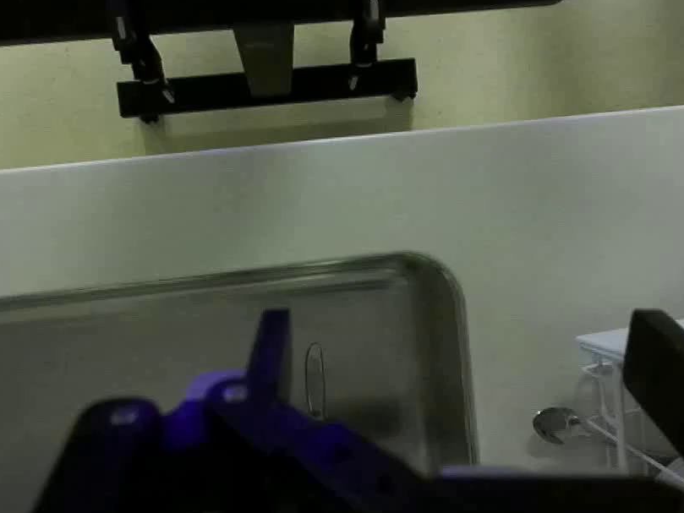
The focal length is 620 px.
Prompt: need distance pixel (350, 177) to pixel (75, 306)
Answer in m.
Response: 0.291 m.

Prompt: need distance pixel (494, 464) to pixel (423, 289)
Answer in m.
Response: 0.172 m.

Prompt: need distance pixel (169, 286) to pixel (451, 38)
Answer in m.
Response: 1.116 m.

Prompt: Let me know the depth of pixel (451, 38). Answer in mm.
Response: 1437 mm.

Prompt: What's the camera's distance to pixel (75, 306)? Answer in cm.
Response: 59.0 cm.

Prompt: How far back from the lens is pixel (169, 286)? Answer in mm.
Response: 540 mm.

